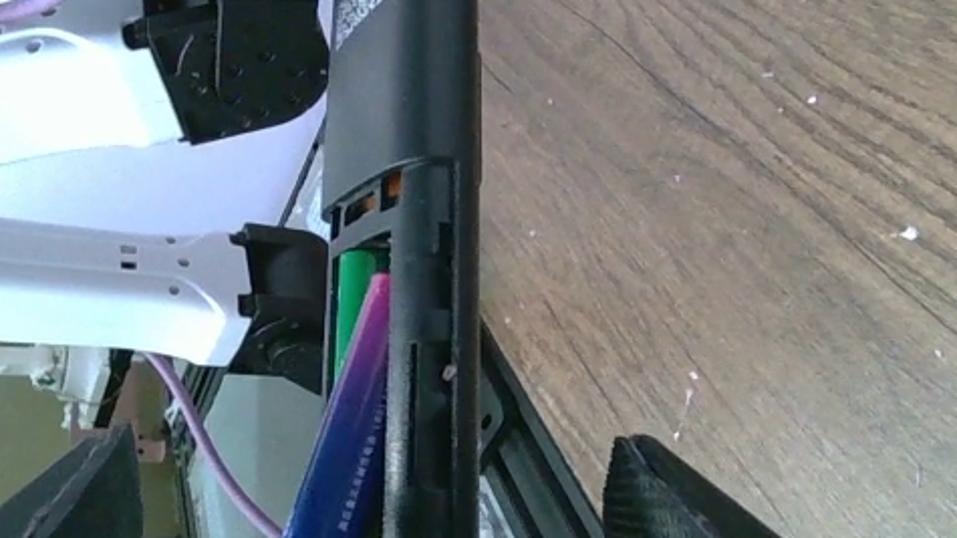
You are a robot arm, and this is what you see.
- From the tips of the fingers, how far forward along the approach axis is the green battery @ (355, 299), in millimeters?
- About 26 millimeters.
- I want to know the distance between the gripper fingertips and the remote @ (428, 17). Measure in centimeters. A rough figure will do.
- 6 centimeters away.
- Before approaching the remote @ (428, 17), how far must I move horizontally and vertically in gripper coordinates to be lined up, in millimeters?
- It's 3 millimeters to the right and 48 millimeters up.
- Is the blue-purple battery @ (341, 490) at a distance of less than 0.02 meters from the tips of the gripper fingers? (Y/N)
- Y
